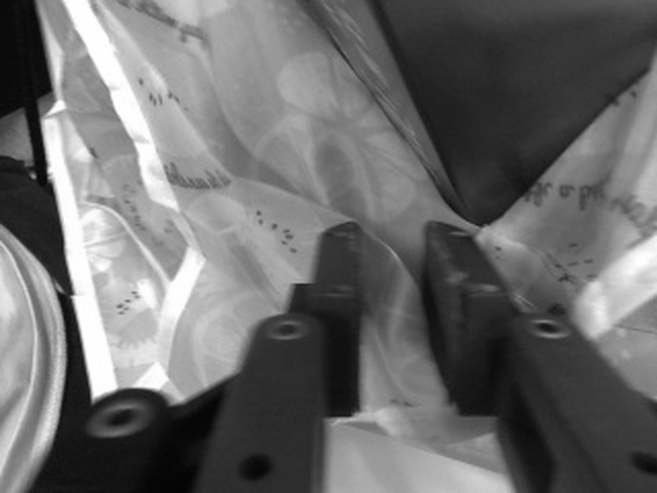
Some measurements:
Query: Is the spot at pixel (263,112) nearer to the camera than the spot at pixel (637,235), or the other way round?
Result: The closer one is the spot at pixel (637,235).
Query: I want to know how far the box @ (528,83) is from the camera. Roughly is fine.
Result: Its depth is about 97 millimetres.
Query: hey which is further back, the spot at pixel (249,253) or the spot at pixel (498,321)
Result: Probably the spot at pixel (249,253).
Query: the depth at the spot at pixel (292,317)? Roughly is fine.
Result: Estimated at 74 millimetres.
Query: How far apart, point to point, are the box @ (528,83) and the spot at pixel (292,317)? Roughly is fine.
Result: Just about 74 millimetres.
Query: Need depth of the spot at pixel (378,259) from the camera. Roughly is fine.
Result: It's about 102 millimetres away.
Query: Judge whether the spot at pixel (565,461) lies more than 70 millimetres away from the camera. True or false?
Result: false
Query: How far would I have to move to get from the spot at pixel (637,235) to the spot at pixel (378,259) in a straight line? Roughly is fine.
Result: approx 53 millimetres
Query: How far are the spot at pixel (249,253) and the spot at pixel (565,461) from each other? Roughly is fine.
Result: Best guess: 83 millimetres.
